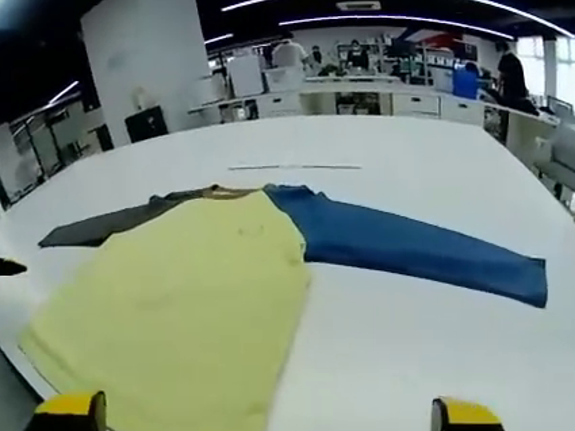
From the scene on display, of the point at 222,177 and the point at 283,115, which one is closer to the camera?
the point at 222,177

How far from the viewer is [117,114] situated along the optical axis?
2716 millimetres

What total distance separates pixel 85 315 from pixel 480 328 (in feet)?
1.43

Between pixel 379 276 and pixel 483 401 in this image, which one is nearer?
pixel 483 401

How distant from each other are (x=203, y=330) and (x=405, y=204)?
33.2cm

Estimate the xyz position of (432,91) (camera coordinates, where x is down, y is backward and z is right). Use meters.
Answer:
(-1.183, -2.196, 1.316)

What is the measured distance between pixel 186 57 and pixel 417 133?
3083mm

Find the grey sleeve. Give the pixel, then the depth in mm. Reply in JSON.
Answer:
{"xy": [106, 223], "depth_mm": 500}

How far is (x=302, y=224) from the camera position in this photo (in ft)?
1.24

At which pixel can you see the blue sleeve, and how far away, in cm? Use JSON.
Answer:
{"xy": [411, 250], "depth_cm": 30.4}

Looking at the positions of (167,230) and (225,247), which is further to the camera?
(167,230)

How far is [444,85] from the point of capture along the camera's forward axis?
2.29 meters

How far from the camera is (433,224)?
0.35 meters

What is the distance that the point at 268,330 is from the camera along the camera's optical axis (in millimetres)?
235

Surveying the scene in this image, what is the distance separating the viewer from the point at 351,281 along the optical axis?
0.28m

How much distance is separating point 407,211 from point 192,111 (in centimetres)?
278.3

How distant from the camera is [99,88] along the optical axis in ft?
8.51

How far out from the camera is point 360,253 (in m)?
0.31

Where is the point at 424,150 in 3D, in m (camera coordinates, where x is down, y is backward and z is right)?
(-0.170, -0.637, 0.335)
